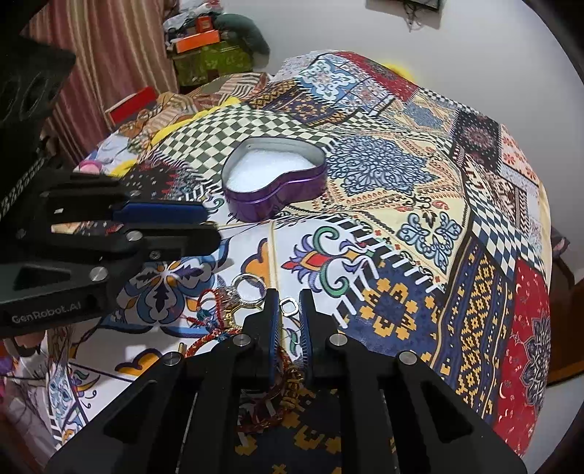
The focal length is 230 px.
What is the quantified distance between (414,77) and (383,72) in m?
0.662

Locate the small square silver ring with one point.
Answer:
[289,307]

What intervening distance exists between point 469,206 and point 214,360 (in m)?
0.255

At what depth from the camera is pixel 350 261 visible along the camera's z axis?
5.33 inches

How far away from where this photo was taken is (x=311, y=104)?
391 millimetres

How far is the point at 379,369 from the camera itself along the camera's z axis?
0.064 metres

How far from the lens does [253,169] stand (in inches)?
8.23

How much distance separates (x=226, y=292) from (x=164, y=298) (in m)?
0.041

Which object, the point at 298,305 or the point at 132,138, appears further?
the point at 132,138

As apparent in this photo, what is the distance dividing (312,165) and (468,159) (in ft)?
0.969

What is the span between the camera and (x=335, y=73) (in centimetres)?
41.2

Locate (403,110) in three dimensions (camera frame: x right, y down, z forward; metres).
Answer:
(0.288, -0.315, 0.423)

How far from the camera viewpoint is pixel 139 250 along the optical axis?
0.081 m

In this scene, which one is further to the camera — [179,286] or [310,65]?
[310,65]

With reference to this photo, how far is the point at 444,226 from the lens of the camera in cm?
15.0

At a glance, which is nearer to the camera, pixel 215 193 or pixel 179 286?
pixel 179 286

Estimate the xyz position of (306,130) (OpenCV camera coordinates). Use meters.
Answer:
(0.030, -0.153, 0.284)

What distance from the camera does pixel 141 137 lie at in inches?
24.09
